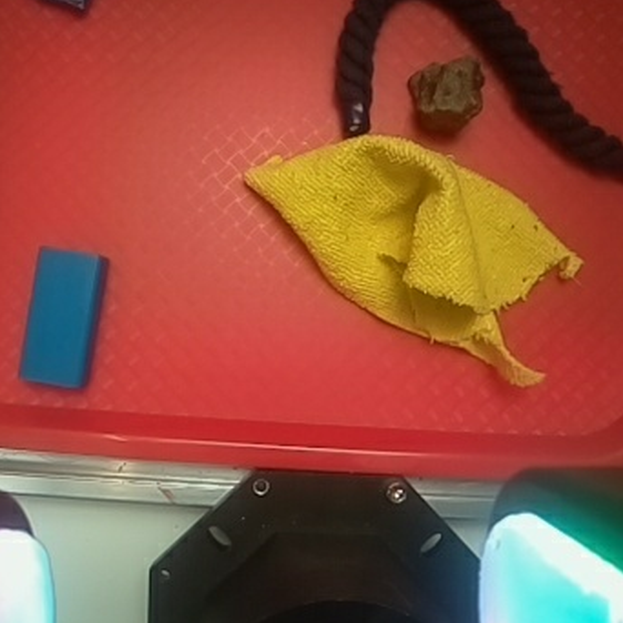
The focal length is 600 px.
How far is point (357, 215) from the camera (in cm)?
27.3
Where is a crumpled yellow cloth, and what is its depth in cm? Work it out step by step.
Pixel: (423, 246)
Endpoints: (264, 163), (528, 295)
Size in the image = √((528 − 264)² + (295 − 163)²) = 295 px
Actual size ≈ 13.8 cm
Depth = focal length × actual size ÷ size in the image = 600 × 13.8 ÷ 295 = 28.1 cm
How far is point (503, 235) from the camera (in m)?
0.274
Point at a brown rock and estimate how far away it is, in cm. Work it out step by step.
Pixel: (445, 91)
Endpoints: (441, 62), (457, 131)
Size in the image = √((457 − 441)² + (131 − 62)²) = 71 px
Actual size ≈ 3.2 cm
Depth = focal length × actual size ÷ size in the image = 600 × 3.2 ÷ 71 = 27.0 cm
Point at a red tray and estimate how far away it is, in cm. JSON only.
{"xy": [241, 432], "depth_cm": 27.2}
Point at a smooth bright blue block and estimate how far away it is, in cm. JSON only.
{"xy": [62, 316], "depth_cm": 27.0}
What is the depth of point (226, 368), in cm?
28.1
